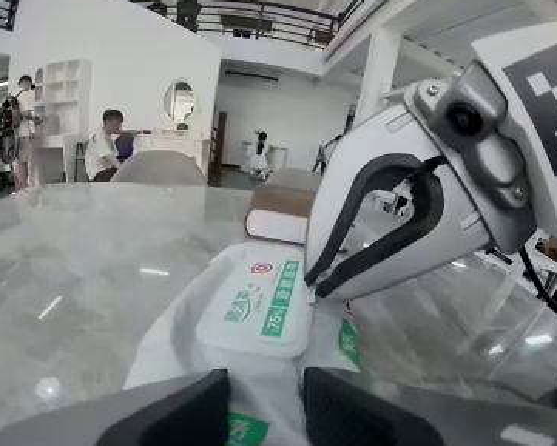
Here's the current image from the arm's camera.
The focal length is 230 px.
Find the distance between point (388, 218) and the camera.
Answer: It's about 72 cm away.
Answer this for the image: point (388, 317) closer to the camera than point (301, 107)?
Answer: Yes.
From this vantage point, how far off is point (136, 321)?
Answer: Roughly 16 cm from the viewpoint.
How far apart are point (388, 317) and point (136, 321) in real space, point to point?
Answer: Approximately 24 cm.
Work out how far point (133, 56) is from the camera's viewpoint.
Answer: Somewhere near 279 cm.
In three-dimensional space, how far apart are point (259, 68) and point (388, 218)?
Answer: About 559 cm.
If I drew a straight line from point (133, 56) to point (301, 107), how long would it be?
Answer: It's about 370 cm.
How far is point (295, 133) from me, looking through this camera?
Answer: It's 556 cm away.
